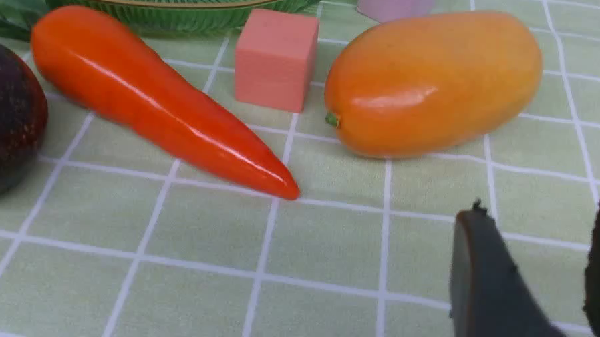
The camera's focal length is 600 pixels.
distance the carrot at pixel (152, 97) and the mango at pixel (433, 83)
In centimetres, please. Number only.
12.0
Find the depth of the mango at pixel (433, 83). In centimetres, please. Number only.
25.1
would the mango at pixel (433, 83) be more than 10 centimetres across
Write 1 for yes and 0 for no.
0
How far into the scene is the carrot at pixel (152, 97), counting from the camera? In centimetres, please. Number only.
26.2
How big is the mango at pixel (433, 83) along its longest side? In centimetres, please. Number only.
10.3
